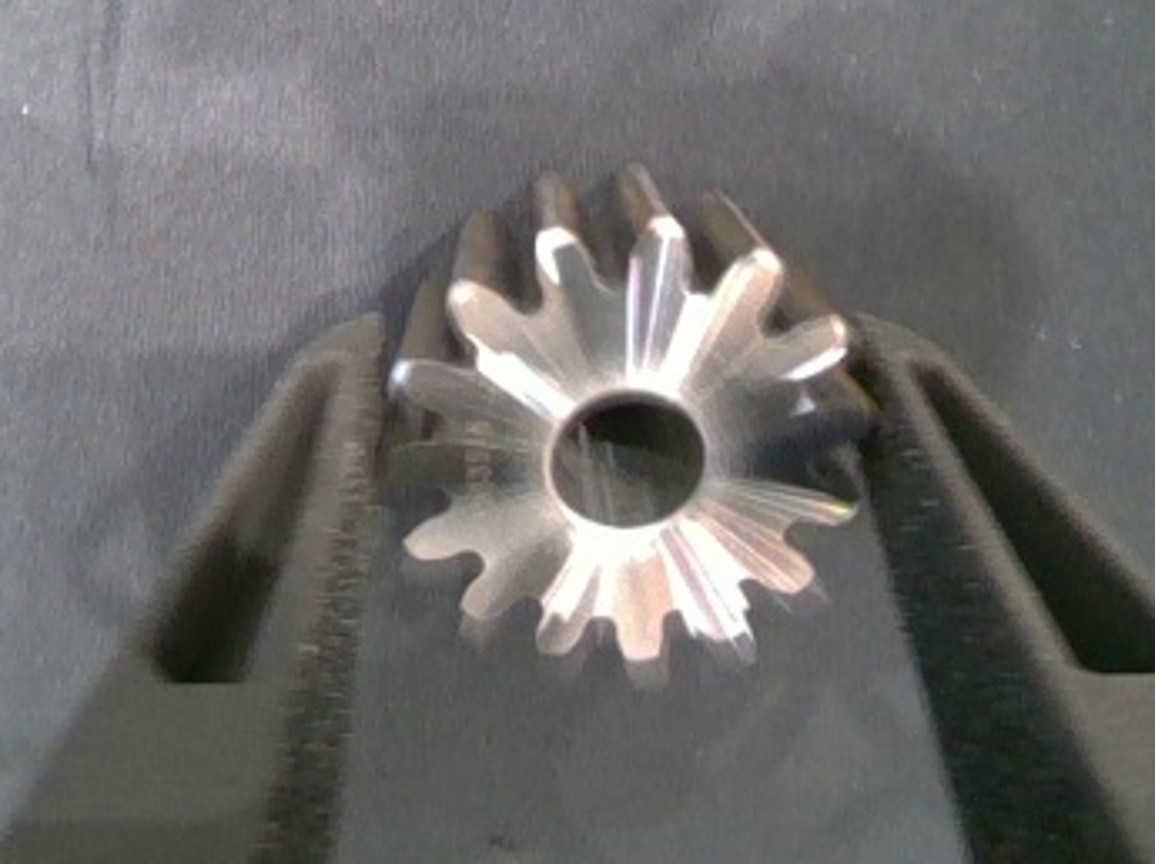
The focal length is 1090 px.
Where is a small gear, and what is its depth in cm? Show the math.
Location: (621, 403)
Endpoints: (458, 337), (811, 568)
Span in pixels = √((811 − 458)² + (568 − 337)²) = 422 px
True span ≈ 4.3 cm
Distance from the camera = focal length × true span ÷ span in pixels = 1090 × 4.3 ÷ 422 = 11.1 cm
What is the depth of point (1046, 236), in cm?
13.3
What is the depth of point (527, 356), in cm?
10.4
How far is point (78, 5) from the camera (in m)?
0.122
